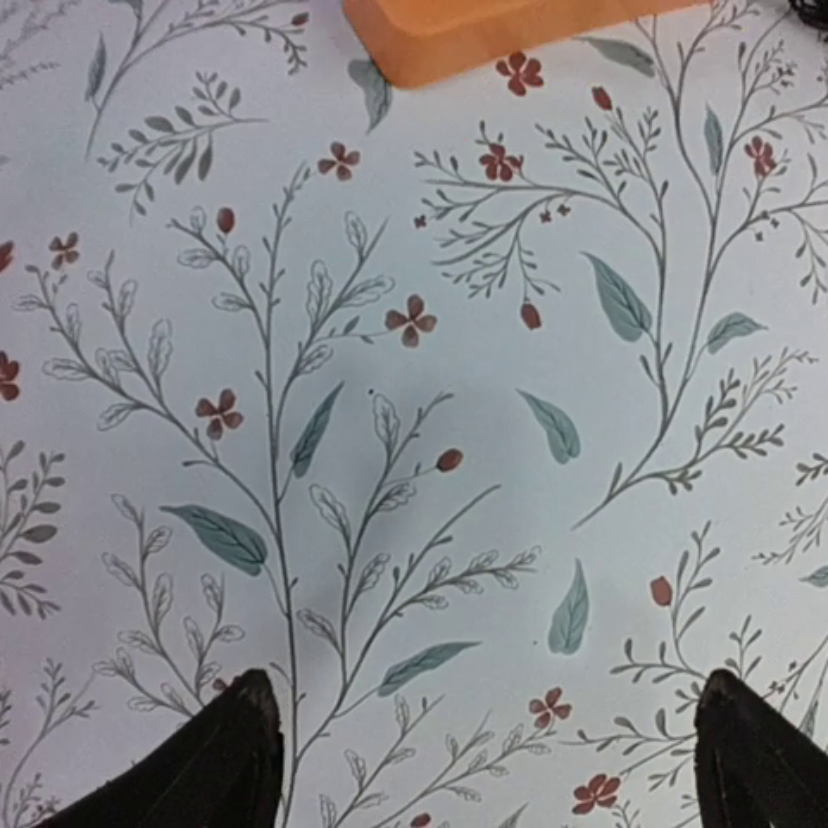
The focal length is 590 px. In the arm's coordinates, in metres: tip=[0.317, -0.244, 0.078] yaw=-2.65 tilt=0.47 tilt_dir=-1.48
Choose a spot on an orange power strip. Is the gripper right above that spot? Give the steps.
Orange power strip: pixel (420, 42)
Where the gripper would land: (436, 581)
Error right in the image ≈ -0.009 m
Error up in the image ≈ 0.152 m
Image right, in the arm's axes = (cos(yaw), sin(yaw)) = (cos(-2.65), sin(-2.65)) = (-0.882, -0.472)
Image up, in the arm's axes = (-sin(yaw), cos(yaw)) = (0.472, -0.882)
Move = error right × image right + error up × image up = -0.009 × (-0.882, -0.472) + 0.152 × (0.472, -0.882) = (0.080, -0.130) m
Target = tip + move = (0.317, -0.244) + (0.080, -0.130) = (0.397, -0.374) m
Length of the move = √(0.080² + (-0.130)²) = 0.153 m
Lined up (within 0.02 m)? 0.153 ≥ 0.02, so no
